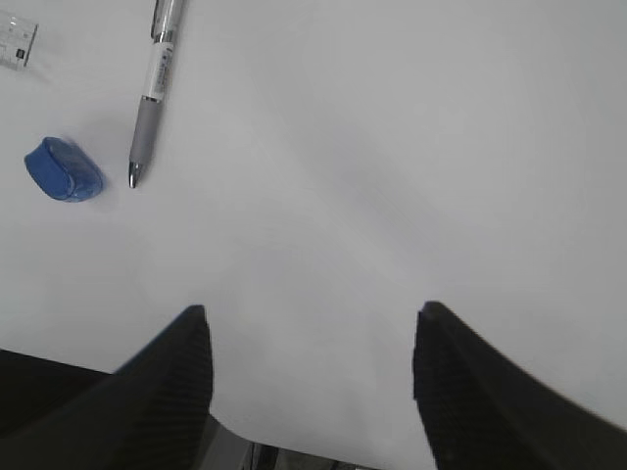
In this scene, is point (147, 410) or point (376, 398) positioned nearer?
point (147, 410)

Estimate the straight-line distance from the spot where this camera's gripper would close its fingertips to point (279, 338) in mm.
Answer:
201

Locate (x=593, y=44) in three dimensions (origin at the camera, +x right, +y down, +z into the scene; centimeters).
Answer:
(16.6, -10.3, 29.0)

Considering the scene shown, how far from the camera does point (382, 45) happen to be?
0.291 metres

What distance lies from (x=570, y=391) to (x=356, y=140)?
214mm

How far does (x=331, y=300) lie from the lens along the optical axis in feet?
1.018

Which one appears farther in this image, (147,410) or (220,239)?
(220,239)

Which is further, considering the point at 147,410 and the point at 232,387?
the point at 232,387

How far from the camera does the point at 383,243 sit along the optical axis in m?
0.306

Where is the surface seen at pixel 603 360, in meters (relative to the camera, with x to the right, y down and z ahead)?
(0.186, 0.093, 0.312)

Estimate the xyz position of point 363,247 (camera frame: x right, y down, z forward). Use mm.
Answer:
(31, 20, 306)

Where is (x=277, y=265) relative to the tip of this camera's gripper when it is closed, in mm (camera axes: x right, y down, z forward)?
(-23, 6, 187)

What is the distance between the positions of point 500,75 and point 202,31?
18.2 cm

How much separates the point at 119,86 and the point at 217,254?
119mm

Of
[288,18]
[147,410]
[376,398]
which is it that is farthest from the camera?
[376,398]

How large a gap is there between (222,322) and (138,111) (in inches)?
5.58

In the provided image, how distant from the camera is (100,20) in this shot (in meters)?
0.292

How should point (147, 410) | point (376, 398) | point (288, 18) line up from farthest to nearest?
point (376, 398) > point (288, 18) > point (147, 410)

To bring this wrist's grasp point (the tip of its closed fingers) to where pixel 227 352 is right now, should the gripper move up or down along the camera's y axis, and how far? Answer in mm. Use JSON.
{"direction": "down", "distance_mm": 63}

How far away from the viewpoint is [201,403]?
0.108m

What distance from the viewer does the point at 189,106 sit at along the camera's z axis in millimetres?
297

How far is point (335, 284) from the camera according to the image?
309mm

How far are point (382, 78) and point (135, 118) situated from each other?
0.504 ft

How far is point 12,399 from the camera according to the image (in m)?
0.319

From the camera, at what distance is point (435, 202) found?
0.302 metres

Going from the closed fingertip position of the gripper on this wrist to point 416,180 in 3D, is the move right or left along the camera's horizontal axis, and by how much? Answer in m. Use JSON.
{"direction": "right", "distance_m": 0.064}

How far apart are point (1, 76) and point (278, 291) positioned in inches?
8.50
